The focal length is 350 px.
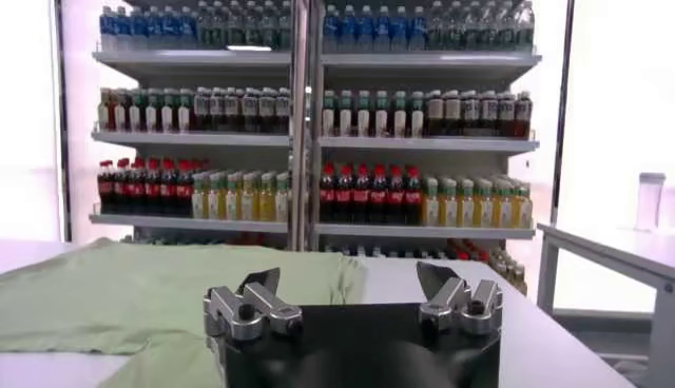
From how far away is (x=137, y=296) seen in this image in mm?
464

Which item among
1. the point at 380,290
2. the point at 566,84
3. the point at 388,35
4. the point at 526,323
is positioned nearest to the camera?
the point at 526,323

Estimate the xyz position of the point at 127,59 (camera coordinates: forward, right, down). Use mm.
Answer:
(1123, -695, -448)

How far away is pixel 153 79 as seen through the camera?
4.273ft

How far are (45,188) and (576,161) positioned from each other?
10.055 ft

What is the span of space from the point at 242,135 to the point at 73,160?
5.133ft

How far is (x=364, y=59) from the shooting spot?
105.6 cm

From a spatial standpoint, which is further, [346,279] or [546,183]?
[546,183]

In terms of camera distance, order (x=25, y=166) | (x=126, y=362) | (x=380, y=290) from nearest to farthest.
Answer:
(x=126, y=362), (x=380, y=290), (x=25, y=166)

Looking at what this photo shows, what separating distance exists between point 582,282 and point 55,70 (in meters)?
3.264

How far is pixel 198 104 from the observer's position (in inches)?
42.31

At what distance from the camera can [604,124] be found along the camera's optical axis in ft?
6.099

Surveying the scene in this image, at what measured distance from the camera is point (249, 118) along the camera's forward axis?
107.8cm

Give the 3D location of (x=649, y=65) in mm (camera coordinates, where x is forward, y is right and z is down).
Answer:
(1803, 1596, -685)

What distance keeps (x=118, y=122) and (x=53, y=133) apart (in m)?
1.331

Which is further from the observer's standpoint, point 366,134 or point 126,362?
point 366,134

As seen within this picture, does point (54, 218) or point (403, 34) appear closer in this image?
point (403, 34)

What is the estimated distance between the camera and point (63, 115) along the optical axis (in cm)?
196.8

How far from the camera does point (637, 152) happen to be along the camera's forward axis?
188.8cm

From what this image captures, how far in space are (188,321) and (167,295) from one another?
7.6 cm

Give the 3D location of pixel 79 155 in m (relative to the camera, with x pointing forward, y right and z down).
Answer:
(1.976, -1.493, -0.242)

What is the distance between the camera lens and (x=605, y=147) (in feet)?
6.174

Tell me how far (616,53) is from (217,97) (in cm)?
198.8
